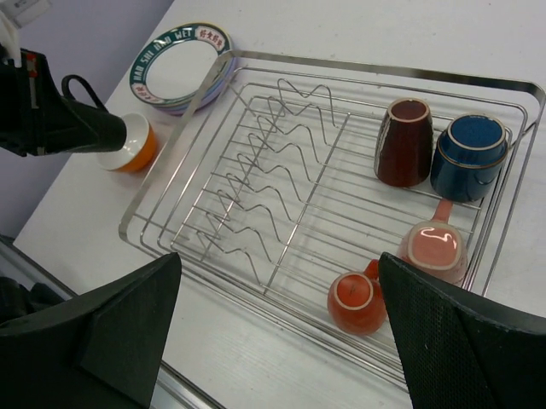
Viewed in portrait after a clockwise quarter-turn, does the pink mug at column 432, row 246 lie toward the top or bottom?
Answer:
bottom
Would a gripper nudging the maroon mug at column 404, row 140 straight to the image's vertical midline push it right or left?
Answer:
left
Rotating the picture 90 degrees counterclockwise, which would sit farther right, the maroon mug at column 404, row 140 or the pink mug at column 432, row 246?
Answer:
the pink mug
